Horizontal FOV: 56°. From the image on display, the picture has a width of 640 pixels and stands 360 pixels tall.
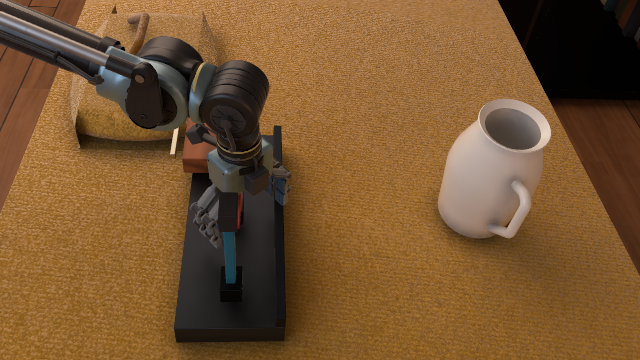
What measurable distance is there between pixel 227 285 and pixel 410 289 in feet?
1.01

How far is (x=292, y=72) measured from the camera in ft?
4.53

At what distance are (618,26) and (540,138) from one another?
2.46 metres

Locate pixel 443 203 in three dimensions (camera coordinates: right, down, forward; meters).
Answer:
(0.218, 0.041, 1.068)

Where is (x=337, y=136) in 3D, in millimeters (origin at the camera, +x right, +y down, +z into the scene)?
(36, -89, 1240)

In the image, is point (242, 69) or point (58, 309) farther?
point (58, 309)

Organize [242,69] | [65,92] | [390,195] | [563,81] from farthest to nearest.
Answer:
[563,81], [65,92], [390,195], [242,69]

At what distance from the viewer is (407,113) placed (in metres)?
1.31

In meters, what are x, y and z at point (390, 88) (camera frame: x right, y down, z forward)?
(0.160, -0.207, 1.369)

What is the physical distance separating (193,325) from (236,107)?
33.1cm

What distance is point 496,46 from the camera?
152.9cm

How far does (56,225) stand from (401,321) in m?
0.60

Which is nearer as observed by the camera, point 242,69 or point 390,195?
point 242,69

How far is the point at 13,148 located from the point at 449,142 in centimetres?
168.7

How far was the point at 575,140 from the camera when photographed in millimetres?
2508

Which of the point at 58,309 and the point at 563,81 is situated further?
the point at 563,81

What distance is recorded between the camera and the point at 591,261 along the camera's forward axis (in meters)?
1.06

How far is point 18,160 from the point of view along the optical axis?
7.125 ft

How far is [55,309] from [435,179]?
27.76 inches

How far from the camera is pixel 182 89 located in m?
0.76

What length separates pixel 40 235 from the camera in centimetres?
100.6

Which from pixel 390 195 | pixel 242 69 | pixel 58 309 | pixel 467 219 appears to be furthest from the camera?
pixel 390 195

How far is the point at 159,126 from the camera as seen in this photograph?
79.5 cm
